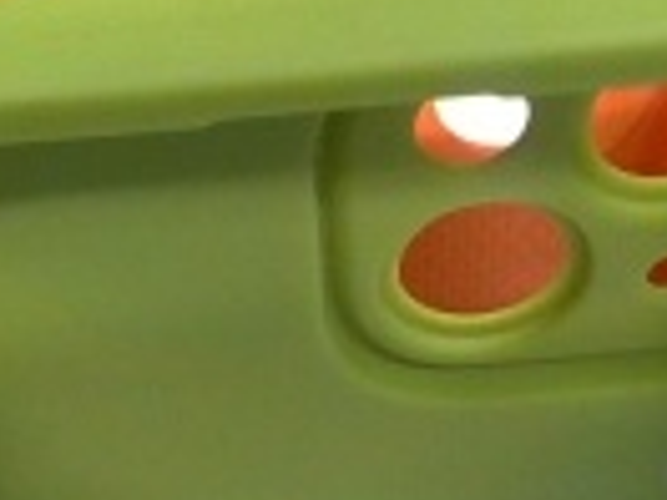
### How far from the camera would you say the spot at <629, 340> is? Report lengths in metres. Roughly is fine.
That's 0.08 metres.

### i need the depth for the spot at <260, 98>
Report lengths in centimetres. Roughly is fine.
That's 6 centimetres.

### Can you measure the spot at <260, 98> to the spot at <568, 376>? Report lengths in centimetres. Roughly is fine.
Around 4 centimetres.

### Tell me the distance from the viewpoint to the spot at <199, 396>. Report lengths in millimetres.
Somewhere near 81 millimetres.

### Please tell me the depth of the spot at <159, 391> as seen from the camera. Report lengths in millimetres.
Approximately 81 millimetres.

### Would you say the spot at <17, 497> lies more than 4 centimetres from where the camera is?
yep

